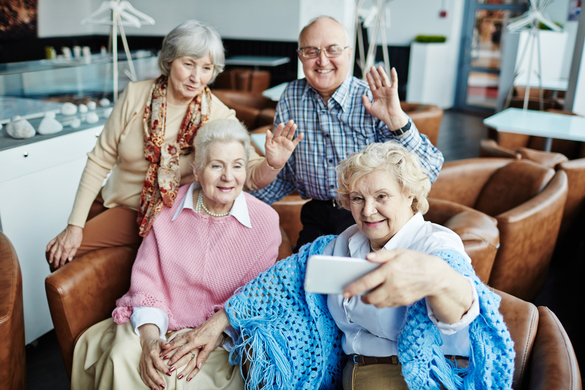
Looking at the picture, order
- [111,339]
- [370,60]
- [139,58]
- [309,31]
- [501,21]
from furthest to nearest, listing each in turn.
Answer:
1. [501,21]
2. [370,60]
3. [139,58]
4. [309,31]
5. [111,339]

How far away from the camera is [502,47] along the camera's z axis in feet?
29.3

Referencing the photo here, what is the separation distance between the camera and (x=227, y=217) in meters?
1.75

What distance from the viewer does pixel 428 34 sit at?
9.25m

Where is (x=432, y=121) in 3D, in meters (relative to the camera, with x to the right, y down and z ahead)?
(1.32, -0.69, 4.44)

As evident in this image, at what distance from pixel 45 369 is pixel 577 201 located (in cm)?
316

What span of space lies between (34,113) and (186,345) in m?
2.07

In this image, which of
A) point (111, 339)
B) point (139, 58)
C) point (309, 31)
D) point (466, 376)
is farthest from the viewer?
point (139, 58)

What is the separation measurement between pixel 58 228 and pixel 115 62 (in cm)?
130

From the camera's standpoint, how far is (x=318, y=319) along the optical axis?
4.72 feet

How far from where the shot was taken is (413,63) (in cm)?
909

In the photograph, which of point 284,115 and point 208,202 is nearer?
point 208,202

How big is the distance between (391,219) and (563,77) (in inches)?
339

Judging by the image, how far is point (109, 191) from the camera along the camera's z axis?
2.17 m

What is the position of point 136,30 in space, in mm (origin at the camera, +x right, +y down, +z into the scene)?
(-3296, -3465, 9938)

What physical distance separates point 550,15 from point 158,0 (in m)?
7.44

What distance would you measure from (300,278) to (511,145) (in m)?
3.47

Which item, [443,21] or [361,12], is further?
[443,21]

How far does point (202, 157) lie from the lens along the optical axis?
1733 millimetres

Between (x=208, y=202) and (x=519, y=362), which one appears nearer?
(x=519, y=362)

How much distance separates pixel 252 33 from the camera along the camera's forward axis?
9.12 metres

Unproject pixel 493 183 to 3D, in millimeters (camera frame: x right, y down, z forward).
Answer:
(1202, -68, 2822)

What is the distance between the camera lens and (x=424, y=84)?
29.5 feet
